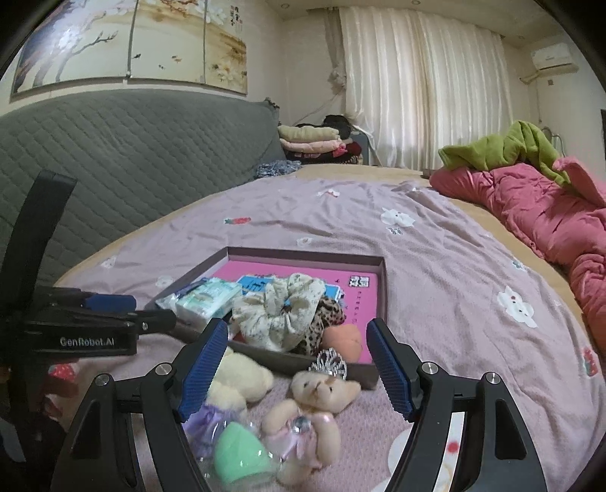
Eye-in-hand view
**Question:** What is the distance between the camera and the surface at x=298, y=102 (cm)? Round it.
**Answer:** about 240 centimeters

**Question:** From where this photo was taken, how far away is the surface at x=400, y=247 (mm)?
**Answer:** about 427 millimeters

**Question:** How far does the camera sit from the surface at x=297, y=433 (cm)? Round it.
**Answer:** about 14 centimeters

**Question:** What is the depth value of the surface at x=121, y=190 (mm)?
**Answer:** about 592 millimeters

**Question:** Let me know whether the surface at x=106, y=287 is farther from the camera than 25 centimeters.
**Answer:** yes

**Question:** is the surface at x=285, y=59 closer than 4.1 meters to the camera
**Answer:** yes

